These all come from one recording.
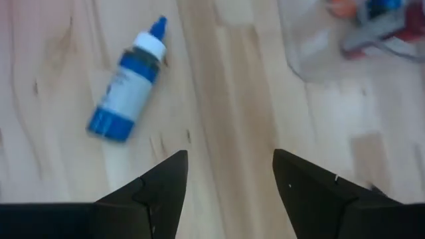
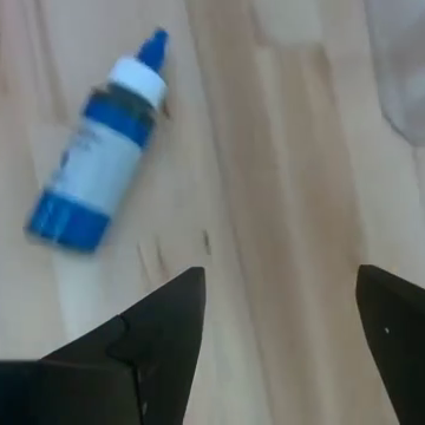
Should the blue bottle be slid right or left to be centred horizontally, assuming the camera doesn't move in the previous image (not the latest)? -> right
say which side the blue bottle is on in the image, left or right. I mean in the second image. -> left
